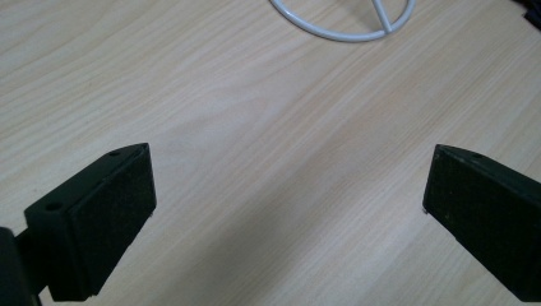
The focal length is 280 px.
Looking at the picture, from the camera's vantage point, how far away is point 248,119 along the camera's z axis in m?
0.185

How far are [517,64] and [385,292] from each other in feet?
0.729

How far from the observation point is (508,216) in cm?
6.6

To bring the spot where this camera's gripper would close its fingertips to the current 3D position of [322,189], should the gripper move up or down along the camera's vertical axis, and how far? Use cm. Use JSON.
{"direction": "down", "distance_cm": 2.1}

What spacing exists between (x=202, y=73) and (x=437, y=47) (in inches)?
7.50

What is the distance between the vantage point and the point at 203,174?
170mm

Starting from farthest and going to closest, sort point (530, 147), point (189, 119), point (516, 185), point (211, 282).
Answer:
1. point (530, 147)
2. point (189, 119)
3. point (211, 282)
4. point (516, 185)

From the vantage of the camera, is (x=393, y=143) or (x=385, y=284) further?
(x=393, y=143)

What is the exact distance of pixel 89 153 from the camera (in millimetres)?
165

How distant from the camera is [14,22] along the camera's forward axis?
0.185 meters

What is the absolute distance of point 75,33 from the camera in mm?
188

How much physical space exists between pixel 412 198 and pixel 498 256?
119 millimetres

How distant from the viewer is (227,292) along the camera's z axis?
0.496 feet

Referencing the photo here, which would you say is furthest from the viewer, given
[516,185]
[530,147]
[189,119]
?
[530,147]

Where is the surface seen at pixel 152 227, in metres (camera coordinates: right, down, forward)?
(-0.067, 0.042, 0.156)

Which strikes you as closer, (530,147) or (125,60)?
(125,60)

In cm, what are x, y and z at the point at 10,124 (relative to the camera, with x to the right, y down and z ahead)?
(-15.5, -1.7, 16.4)

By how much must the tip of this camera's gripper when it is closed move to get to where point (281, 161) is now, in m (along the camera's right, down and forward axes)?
(-0.003, 0.003, 0.067)

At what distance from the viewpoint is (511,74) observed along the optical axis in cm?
22.8

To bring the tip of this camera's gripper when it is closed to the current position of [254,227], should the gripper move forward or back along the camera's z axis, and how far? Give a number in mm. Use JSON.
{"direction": "forward", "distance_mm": 52}

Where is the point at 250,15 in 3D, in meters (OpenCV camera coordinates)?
(-0.015, -0.106, 0.212)

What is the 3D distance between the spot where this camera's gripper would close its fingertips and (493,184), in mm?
63

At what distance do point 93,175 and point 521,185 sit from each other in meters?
0.106

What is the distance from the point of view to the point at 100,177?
0.069m

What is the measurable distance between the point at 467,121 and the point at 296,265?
167 millimetres
